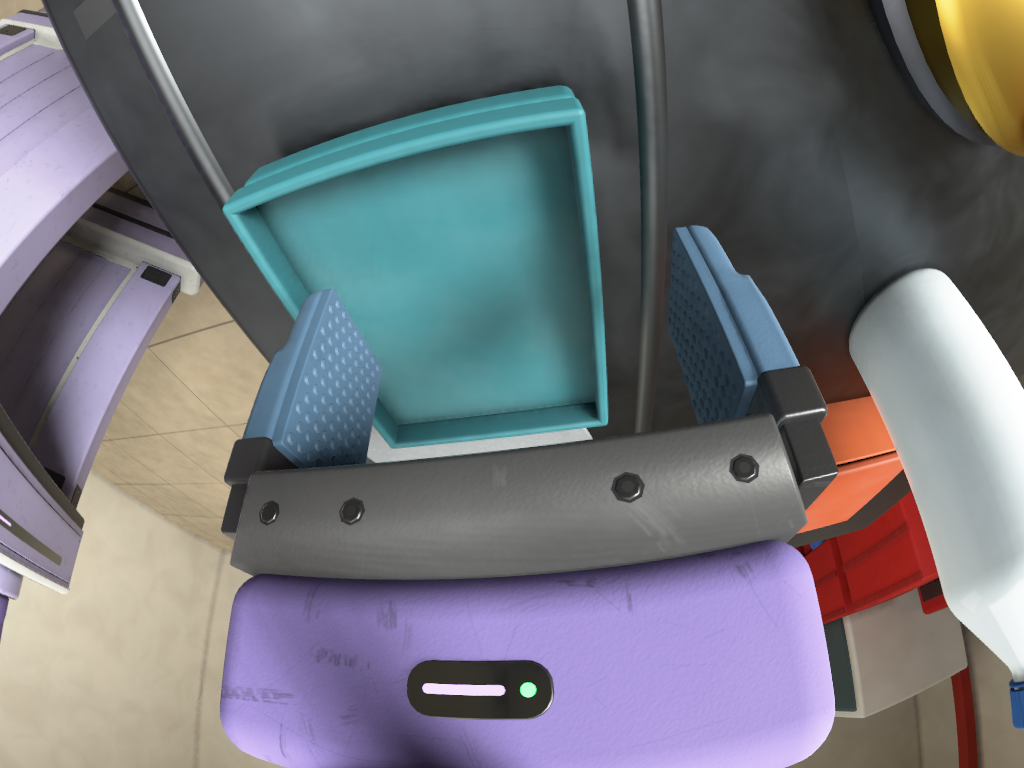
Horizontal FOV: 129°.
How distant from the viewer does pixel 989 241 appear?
0.529 ft

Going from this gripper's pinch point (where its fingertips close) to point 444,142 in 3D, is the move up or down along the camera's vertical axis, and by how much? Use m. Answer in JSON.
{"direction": "up", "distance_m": 0.044}

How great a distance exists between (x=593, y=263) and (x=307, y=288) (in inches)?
4.47

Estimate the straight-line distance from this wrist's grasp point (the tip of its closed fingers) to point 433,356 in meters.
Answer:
0.085

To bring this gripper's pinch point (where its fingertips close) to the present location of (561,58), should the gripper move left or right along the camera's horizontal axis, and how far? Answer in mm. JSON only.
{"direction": "right", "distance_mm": 18}

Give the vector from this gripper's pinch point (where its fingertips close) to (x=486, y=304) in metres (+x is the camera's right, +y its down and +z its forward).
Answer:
(-0.009, -0.009, 0.052)

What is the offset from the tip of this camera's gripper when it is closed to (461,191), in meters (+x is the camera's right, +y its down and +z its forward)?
(-0.016, -0.040, 0.011)

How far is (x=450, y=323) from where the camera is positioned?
18.9cm

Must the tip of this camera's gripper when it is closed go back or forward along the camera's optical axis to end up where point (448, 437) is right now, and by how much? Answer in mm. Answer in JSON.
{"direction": "forward", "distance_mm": 109}

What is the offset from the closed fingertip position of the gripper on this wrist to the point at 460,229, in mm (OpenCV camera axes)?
(-17, -31, 23)

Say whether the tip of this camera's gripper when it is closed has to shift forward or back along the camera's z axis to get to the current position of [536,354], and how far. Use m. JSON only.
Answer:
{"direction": "forward", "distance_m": 0.077}

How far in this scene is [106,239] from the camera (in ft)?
2.439

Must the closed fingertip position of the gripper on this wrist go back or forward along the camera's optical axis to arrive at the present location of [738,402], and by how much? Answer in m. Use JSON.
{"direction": "back", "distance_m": 0.048}

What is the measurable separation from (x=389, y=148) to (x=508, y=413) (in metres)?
0.155

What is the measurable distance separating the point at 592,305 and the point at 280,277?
0.117m

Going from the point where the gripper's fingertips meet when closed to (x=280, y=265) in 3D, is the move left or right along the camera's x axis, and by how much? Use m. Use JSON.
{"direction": "left", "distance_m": 0.086}

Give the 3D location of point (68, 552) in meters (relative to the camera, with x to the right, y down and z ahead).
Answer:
(-0.736, 0.280, 0.455)

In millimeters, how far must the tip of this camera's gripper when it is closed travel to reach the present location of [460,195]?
44

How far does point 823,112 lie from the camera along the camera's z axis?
0.130 metres

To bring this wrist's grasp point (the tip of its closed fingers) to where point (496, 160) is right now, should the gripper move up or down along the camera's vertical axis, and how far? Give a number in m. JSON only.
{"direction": "up", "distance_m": 0.047}
